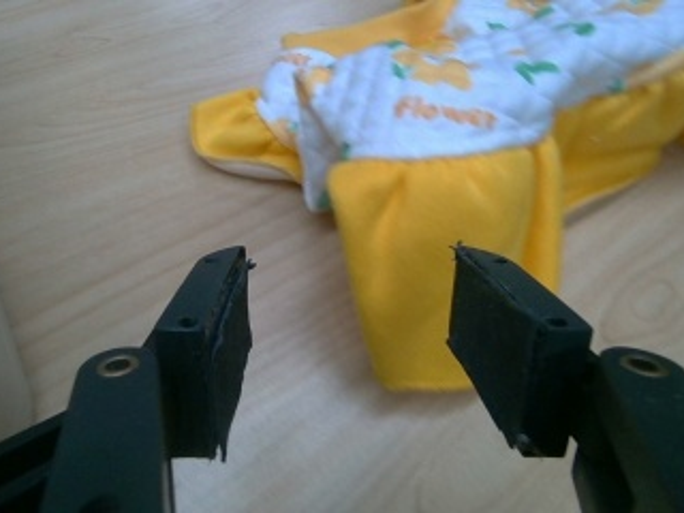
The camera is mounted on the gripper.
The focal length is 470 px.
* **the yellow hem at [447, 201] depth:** 5 in
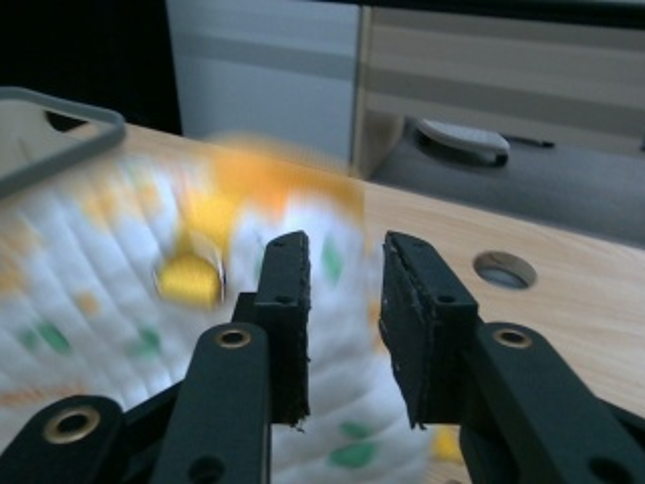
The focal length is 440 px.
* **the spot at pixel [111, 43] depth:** 48 in
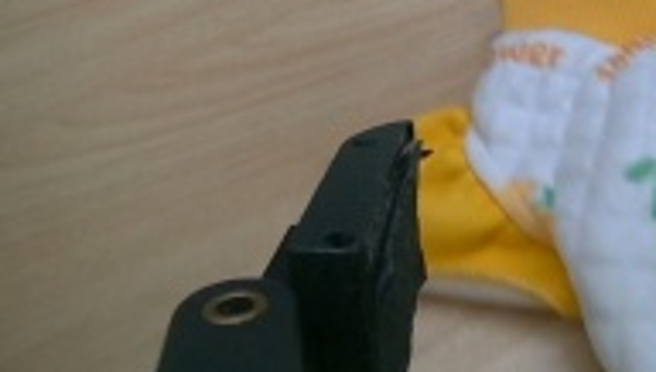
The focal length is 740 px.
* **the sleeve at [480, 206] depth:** 7 in
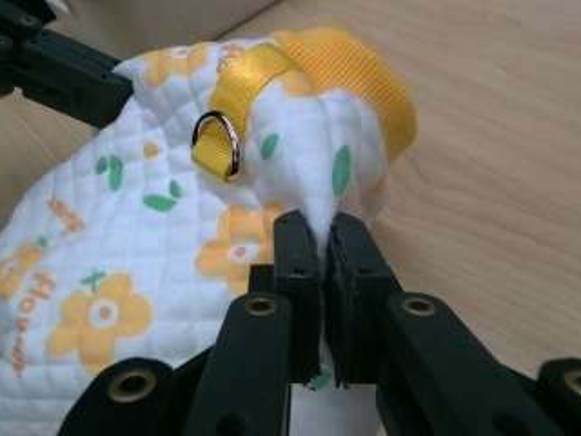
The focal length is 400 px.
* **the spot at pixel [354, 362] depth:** 3 in
